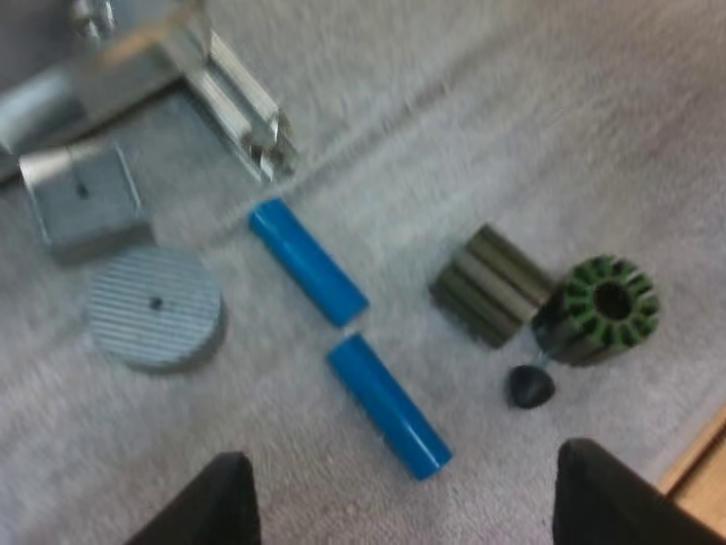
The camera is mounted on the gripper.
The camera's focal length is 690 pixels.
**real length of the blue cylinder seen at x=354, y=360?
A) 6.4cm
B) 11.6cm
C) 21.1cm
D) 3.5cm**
A

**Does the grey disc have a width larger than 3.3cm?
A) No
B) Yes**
B

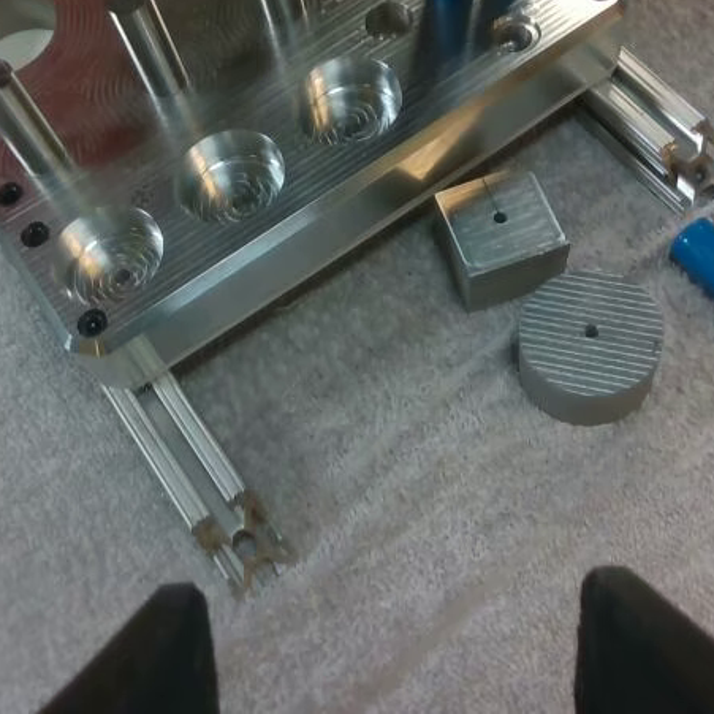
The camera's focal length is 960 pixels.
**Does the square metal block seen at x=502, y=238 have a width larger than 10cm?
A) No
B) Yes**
A

